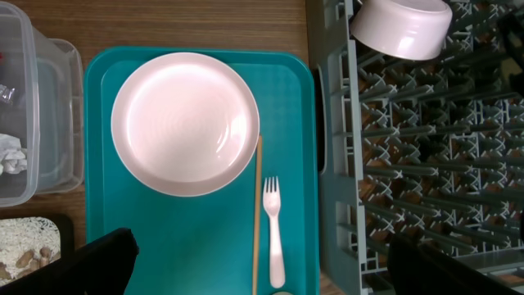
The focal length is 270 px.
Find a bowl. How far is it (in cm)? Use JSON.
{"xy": [186, 120], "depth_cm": 36.0}
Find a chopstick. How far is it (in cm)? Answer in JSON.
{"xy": [259, 144], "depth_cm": 37.6}
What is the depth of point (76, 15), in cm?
34.2
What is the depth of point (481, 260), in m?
0.408
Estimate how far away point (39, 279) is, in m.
0.059
